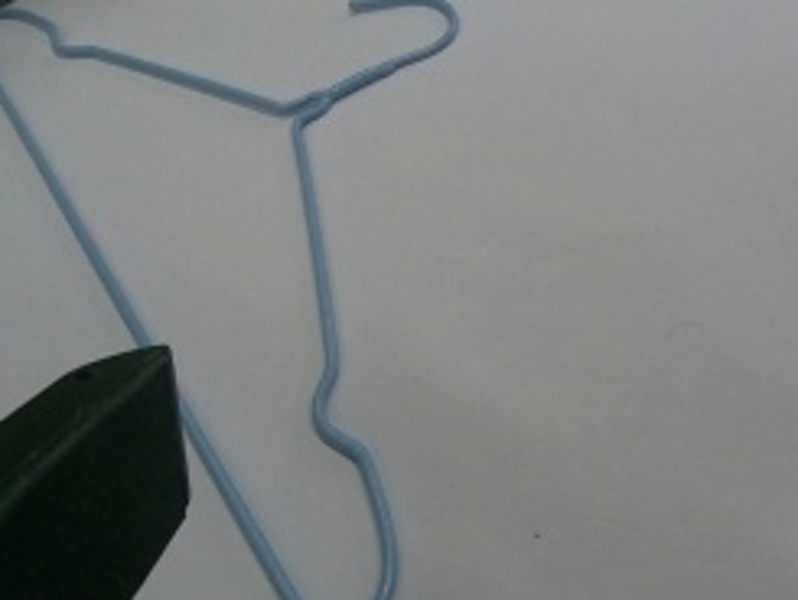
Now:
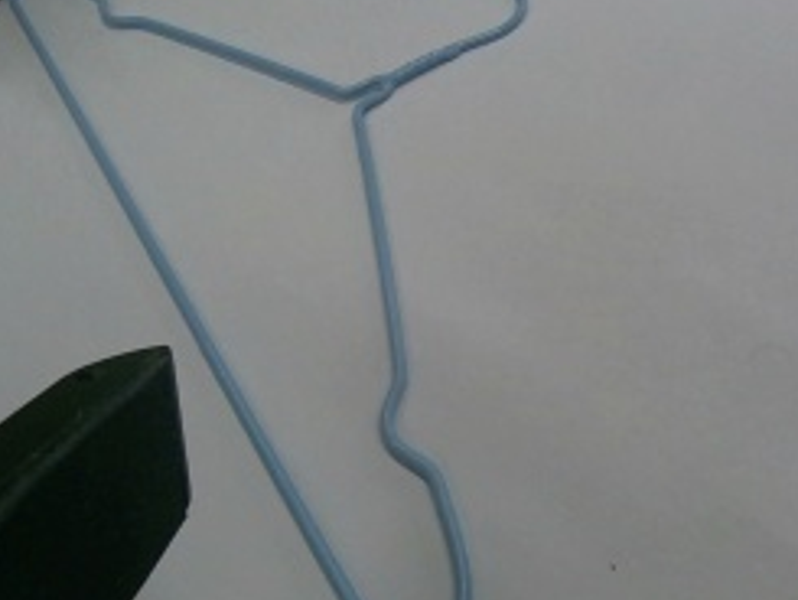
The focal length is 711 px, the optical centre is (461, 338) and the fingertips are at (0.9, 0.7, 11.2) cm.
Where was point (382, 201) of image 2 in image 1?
[318, 207]
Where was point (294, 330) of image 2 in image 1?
[231, 329]
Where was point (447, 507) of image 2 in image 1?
[377, 487]
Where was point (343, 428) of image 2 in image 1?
[275, 415]
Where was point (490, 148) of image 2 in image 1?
[423, 155]
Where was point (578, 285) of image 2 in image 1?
[509, 278]
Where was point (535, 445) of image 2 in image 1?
[464, 425]
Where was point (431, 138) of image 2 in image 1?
[366, 147]
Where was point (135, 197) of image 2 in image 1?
[80, 213]
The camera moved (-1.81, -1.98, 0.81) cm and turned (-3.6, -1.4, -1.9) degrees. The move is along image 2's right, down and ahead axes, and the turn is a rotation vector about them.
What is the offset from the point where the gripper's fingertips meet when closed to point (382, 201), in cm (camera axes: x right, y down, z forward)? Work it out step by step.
In image 1: (318, 207)
Lens distortion: small
Without the rotation = (318, 207) rotated by (3.6, 1.4, 1.9) degrees = (339, 156)
Shift in y = 156 - 201 = -45 px
Pixels from centre = 156 - 338 = -182 px
Depth = (focal length * move down - pixels from centre * move ahead) / shift = (711 * (-1.98) - (-182) * 0.81) / (-45) = (-1407.78 - (-147.42)) / (-45) = -1260.36 / (-45) = 28.0 cm
Right of the camera = (x - centre x) * depth / focal length = (382 - 461) * 28.0 / 711 = -3.1 cm
Down from the camera = (y - centre y) * depth / focal length = (201 - 338) * 28.0 / 711 = -5.4 cm
Offset = (right, down, depth) - fingertips = (-3.1, -5.4, 28.0) - (0.9, 0.7, 11.2) = (-4.0, -6.1, 16.8) cm
Would the fingertips close on that exact spot? no
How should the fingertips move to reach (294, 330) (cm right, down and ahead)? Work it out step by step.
In image 1: (231, 329)
Lens distortion: small
Without the rotation = (231, 329) rotated by (3.6, 1.4, 1.9) degrees = (251, 277)
Shift in y = 277 - 330 = -53 px
Pixels from centre = 277 - 338 = -61 px
Depth = (focal length * move down - pixels from centre * move ahead) / shift = (711 * (-1.98) - (-61) * 0.81) / (-53) = (-1407.78 - (-49.41)) / (-53) = -1358.37 / (-53) = 25.6 cm
Right of the camera = (x - centre x) * depth / focal length = (294 - 461) * 25.6 / 711 = -6.0 cm
Down from the camera = (y - centre y) * depth / focal length = (330 - 338) * 25.6 / 711 = -0.3 cm
Offset = (right, down, depth) - fingertips = (-6.0, -0.3, 25.6) - (0.9, 0.7, 11.2) = (-6.9, -1.0, 14.4) cm
Would the fingertips close on that exact spot? no
